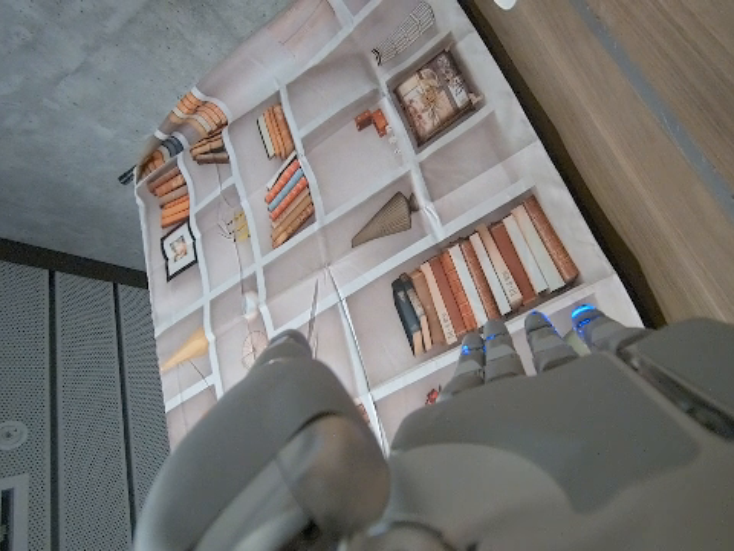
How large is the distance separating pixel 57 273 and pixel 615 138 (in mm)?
1731

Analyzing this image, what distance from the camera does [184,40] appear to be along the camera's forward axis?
0.929 m

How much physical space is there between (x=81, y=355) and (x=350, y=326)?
1.230 meters

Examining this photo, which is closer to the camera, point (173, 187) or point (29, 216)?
point (173, 187)

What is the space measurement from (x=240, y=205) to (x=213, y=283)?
164mm

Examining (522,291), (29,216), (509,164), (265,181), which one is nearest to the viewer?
(522,291)

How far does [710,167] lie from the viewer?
0.216m

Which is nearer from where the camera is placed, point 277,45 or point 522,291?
point 522,291

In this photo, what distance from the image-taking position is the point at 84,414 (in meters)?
1.255

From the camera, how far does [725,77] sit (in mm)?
181

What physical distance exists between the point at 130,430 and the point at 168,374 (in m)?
0.793

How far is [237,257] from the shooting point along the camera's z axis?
0.755m

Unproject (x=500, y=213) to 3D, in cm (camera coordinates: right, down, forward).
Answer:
(20.6, -8.7, 49.9)

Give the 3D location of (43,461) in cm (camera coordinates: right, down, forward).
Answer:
(-94.9, 51.3, 112.8)

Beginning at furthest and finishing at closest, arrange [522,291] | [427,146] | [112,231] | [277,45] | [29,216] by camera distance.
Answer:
[112,231], [29,216], [277,45], [427,146], [522,291]

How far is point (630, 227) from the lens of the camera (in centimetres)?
37.2

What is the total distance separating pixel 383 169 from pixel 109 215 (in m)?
1.156

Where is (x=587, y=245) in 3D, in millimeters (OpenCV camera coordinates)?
(296, -37, 419)

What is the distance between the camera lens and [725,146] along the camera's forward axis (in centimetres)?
19.7

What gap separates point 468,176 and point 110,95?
3.230 feet

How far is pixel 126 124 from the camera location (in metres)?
1.079

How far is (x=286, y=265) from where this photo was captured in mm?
686

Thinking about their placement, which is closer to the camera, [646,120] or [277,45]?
[646,120]
